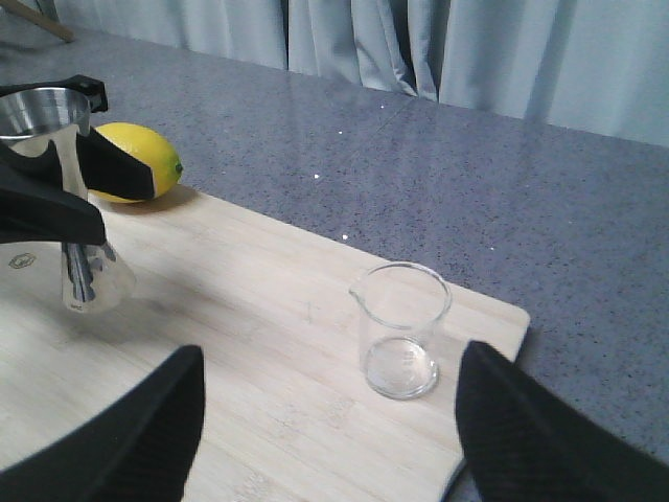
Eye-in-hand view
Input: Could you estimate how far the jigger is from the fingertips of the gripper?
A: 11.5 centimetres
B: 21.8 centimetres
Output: B
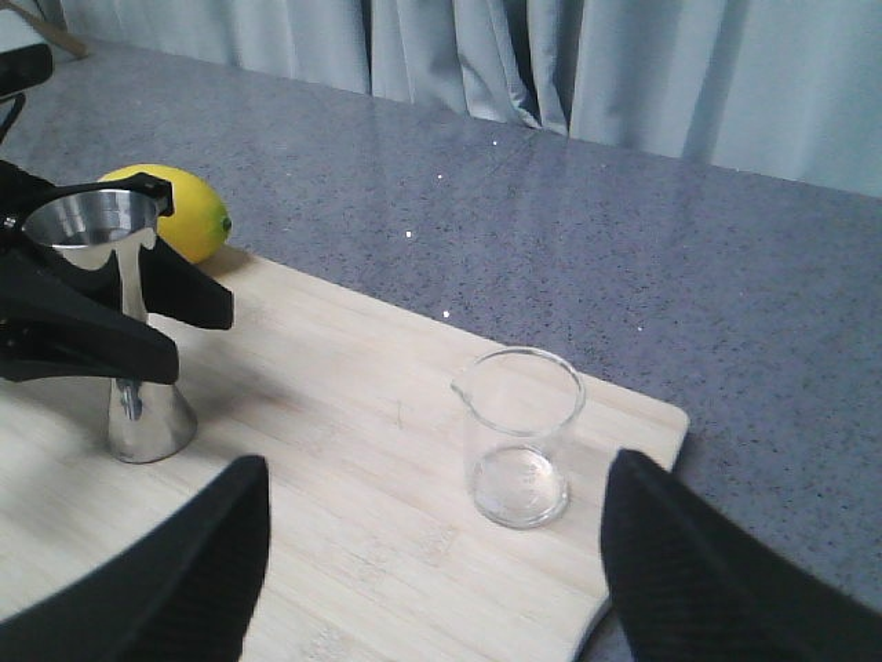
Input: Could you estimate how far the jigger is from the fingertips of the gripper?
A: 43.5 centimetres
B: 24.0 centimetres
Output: B
